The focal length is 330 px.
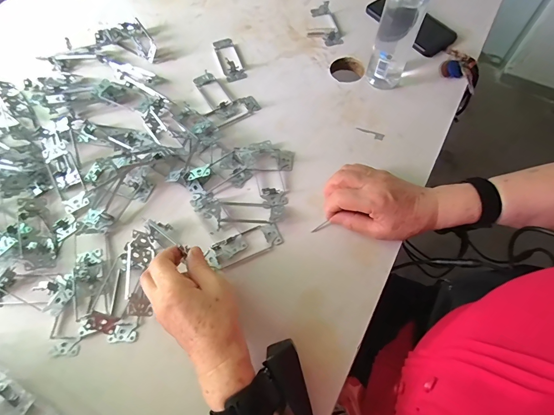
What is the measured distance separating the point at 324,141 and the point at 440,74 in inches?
9.09

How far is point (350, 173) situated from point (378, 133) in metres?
0.129

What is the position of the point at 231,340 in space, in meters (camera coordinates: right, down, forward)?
(-0.043, 0.127, 0.315)

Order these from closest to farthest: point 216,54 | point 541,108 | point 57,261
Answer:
point 57,261
point 216,54
point 541,108

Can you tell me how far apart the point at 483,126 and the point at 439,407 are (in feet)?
4.616

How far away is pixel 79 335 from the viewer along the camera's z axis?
1.311 ft

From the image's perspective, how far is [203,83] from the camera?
0.562m

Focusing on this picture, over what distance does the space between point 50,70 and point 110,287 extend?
1.358ft

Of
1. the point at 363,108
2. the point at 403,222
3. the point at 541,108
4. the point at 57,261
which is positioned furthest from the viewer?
the point at 541,108

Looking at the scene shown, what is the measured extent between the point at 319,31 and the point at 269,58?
106 mm

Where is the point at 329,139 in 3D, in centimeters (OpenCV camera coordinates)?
(8.1, -10.5, 50.1)

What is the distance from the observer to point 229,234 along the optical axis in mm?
445

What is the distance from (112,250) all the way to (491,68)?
1.586 m

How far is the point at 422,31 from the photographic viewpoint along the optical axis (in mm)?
565

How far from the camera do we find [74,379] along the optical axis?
0.378 meters

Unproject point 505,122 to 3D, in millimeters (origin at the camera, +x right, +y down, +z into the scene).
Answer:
(936, -349, 1316)

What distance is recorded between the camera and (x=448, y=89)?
525 millimetres

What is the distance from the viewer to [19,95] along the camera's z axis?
55.7 cm

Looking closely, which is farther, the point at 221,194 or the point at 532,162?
the point at 532,162

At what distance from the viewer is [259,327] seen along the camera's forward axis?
1.327 ft

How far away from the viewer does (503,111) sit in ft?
4.335

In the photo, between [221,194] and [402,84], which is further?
[402,84]

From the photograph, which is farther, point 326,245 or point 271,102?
point 271,102
